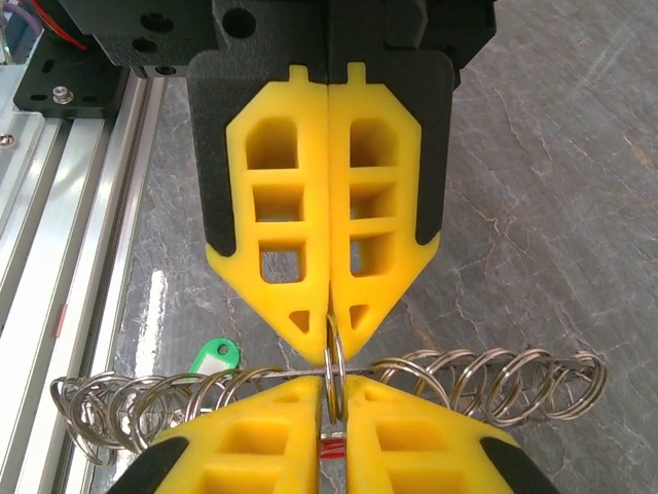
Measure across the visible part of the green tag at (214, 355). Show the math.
Real size ≈ 2.4 cm
Opposite edges: (193, 361), (238, 350)
Size in the image = √((238 - 193)² + (361 - 350)²) = 46 px
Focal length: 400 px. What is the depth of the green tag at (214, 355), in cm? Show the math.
Depth = focal length · real size / size in the image = 400 · 2.4 / 46 = 20.9 cm
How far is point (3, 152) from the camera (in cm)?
27.4
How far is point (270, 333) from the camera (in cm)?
23.0
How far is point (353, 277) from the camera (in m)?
0.091
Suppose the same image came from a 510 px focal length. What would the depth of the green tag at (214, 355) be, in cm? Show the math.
Depth = focal length · real size / size in the image = 510 · 2.4 / 46 = 26.6 cm
